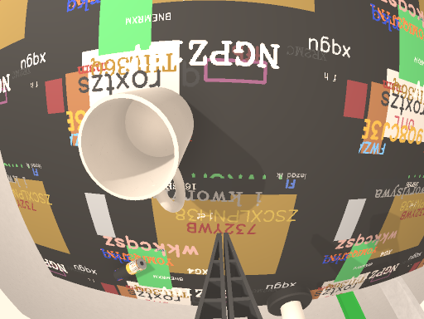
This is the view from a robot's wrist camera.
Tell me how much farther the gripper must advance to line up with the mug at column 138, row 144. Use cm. ~13.8 cm.
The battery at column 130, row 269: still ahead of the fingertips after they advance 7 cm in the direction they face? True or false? True.
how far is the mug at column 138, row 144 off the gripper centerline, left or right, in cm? Left by 9.0 cm.
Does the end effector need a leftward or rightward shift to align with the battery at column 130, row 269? Left.
